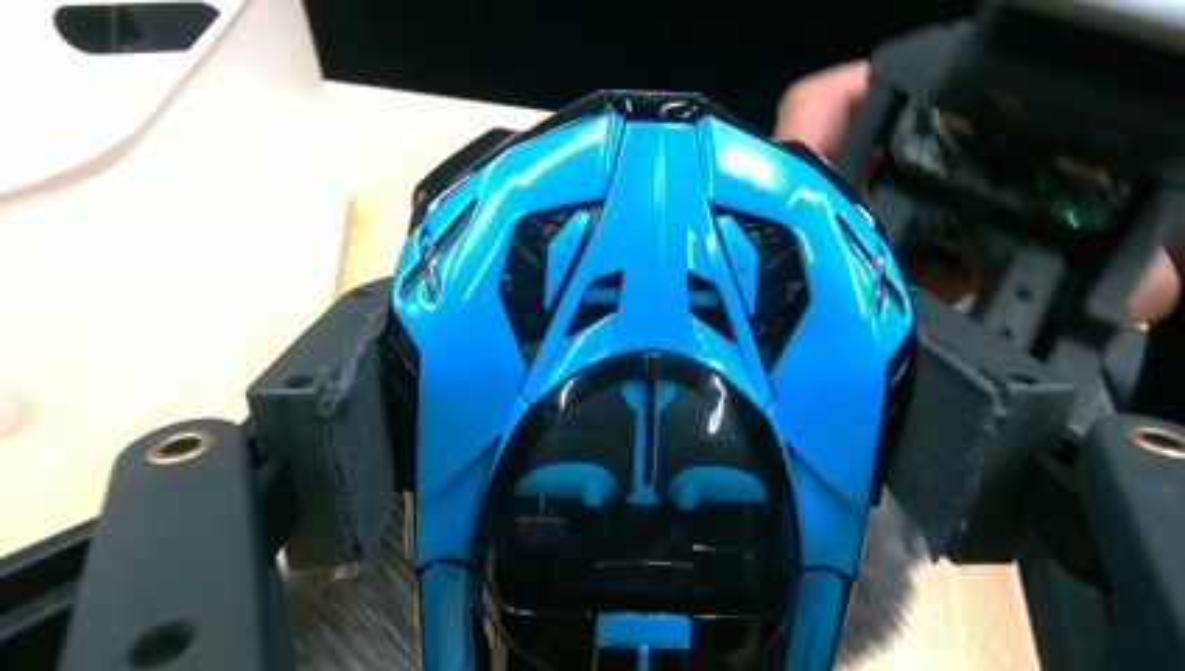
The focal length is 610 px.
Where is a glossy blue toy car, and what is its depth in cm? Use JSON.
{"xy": [652, 328], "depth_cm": 7.4}
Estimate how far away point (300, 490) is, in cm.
7.1
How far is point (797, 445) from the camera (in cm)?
7.7
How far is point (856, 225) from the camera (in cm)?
7.5
